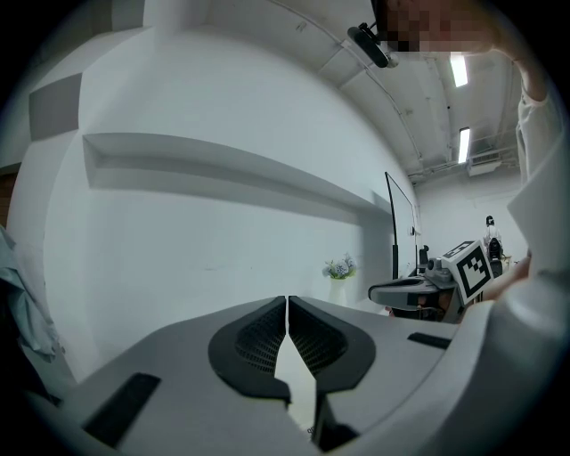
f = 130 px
Point (x=181, y=218) sits 456mm from the camera.
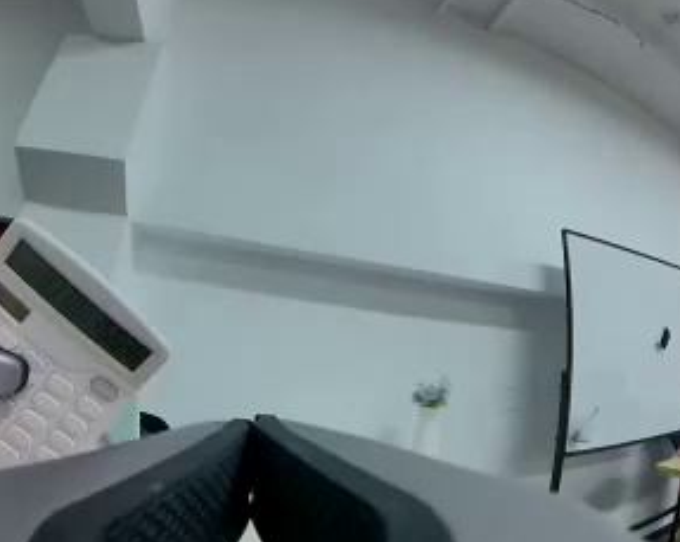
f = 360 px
Point (x=363, y=337) sits 1455mm from the camera.
